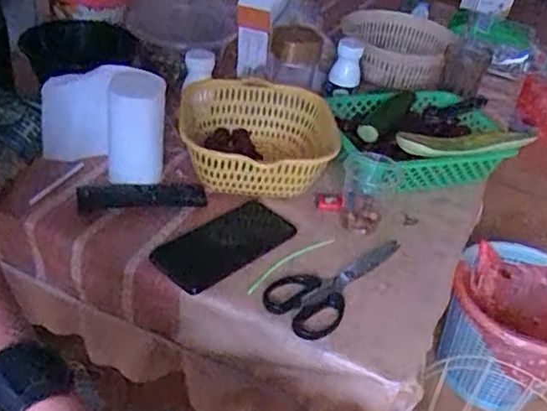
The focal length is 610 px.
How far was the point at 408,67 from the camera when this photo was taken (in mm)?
1006

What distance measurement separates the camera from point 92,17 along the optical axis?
3.081 feet

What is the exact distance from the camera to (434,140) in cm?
81.2

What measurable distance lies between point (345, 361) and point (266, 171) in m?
0.23

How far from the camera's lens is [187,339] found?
25.91 inches

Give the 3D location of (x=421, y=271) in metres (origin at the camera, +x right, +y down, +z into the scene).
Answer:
(0.168, 0.075, 0.699)

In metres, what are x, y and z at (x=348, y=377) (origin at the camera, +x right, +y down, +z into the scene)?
(0.071, 0.163, 0.583)

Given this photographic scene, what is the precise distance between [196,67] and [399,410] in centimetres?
49.9

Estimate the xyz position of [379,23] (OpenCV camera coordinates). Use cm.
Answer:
(19.8, -34.1, 115.1)

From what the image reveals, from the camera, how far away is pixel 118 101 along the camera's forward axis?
0.68 meters

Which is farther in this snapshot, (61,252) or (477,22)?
(477,22)

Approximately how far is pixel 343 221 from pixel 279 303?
0.16m

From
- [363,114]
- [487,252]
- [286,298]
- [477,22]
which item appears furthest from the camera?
[477,22]

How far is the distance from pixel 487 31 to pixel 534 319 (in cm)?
53.8

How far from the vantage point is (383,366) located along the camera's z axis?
0.58 metres

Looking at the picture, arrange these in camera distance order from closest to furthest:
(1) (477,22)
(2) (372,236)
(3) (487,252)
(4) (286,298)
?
(4) (286,298) → (2) (372,236) → (3) (487,252) → (1) (477,22)

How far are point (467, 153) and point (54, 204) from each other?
1.678 ft

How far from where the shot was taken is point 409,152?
80.6cm

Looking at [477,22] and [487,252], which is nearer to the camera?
[487,252]

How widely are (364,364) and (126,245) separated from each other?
280 millimetres

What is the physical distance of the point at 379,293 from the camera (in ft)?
2.16

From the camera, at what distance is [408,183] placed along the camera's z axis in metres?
0.78
